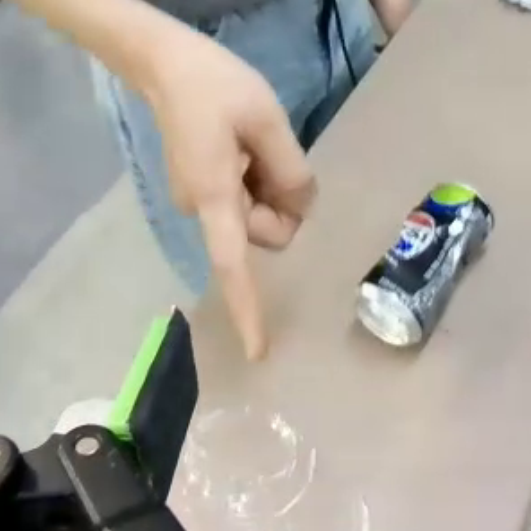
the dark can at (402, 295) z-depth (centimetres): 39.7
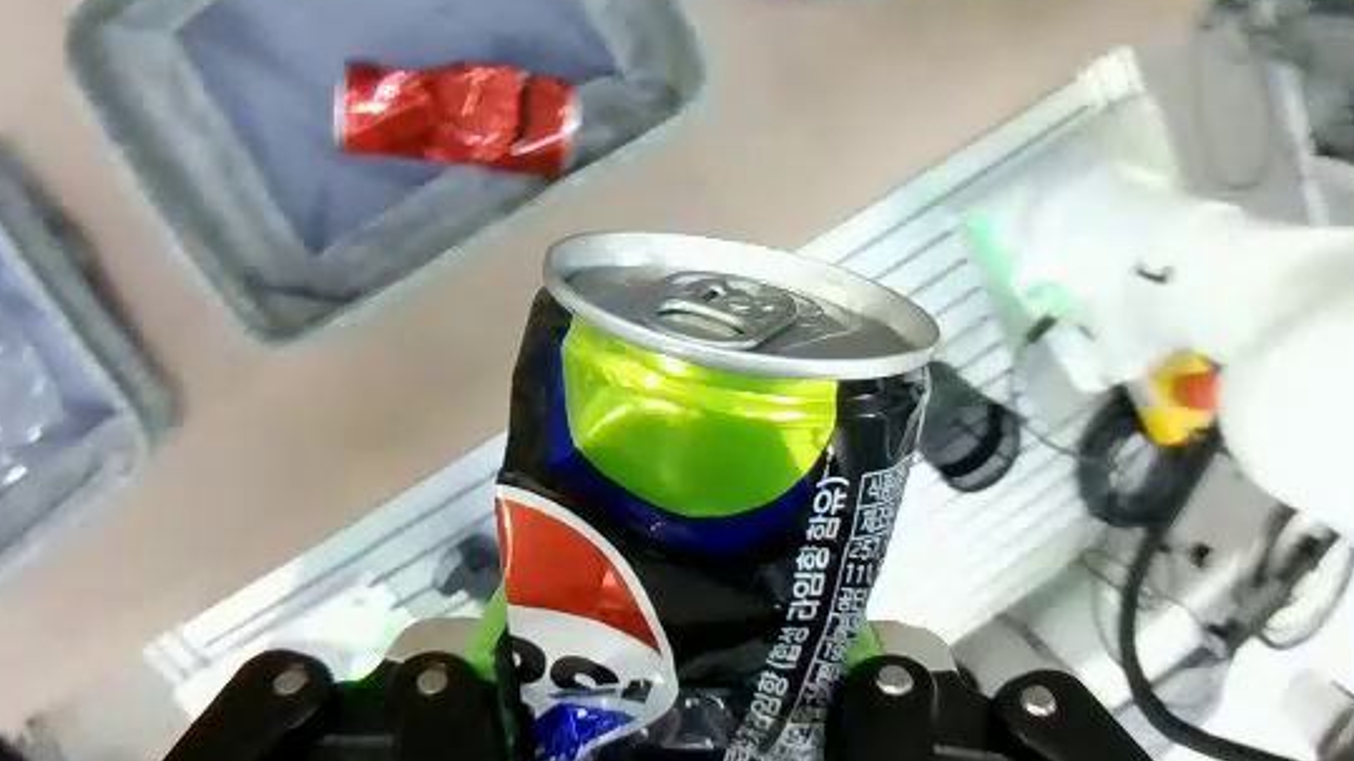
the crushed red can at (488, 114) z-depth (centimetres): 46.3
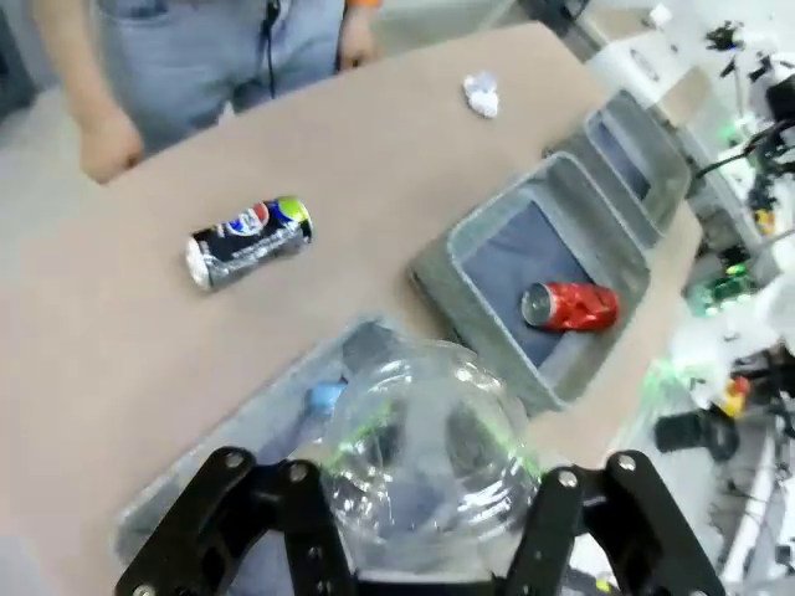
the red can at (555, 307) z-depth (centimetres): 54.8
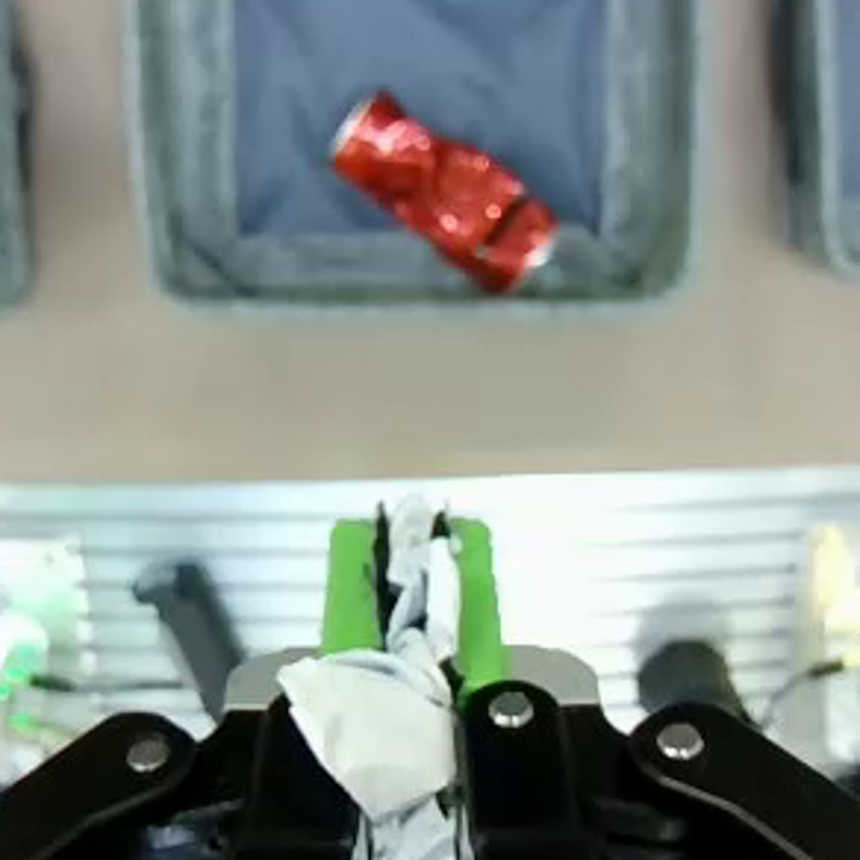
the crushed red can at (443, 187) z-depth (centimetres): 55.5
